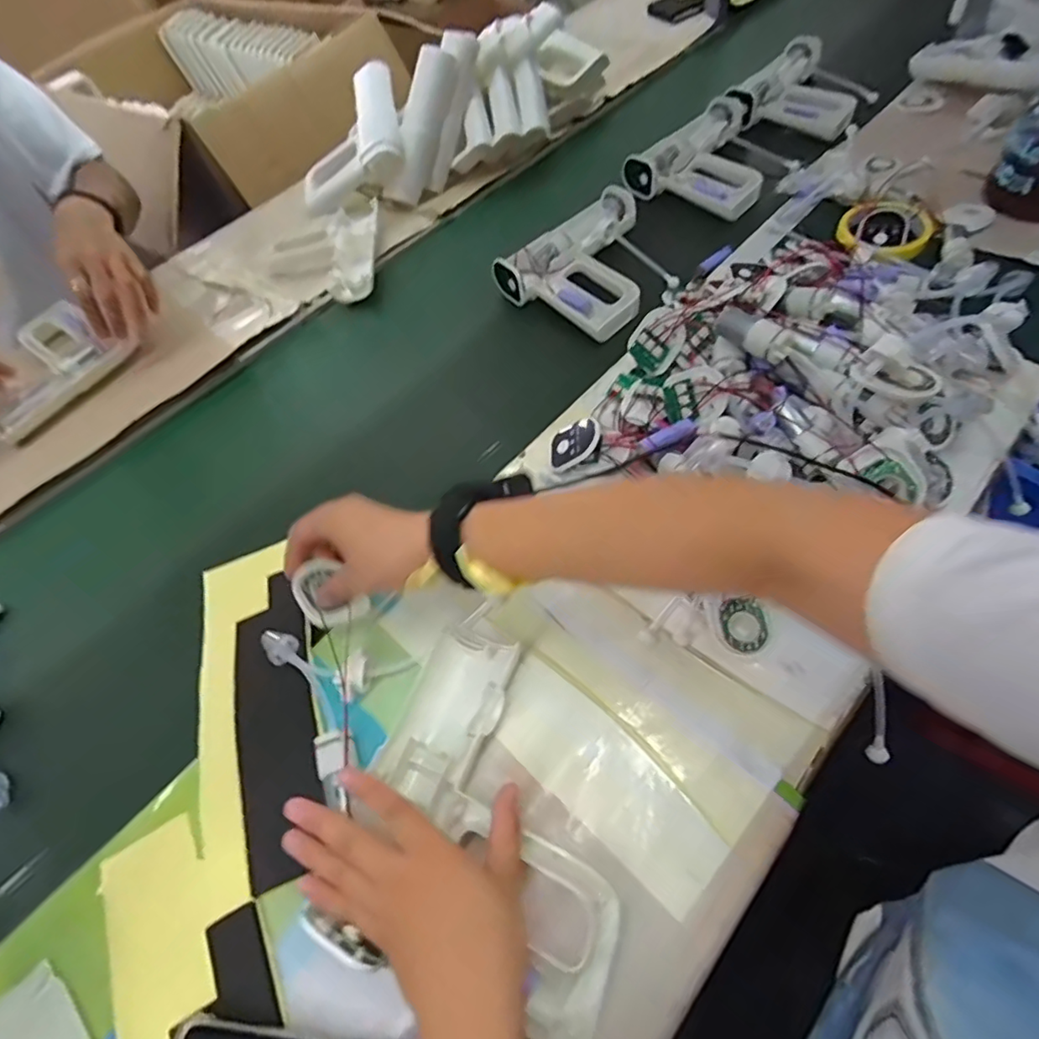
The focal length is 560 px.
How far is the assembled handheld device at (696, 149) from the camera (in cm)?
81.8
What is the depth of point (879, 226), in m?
0.611
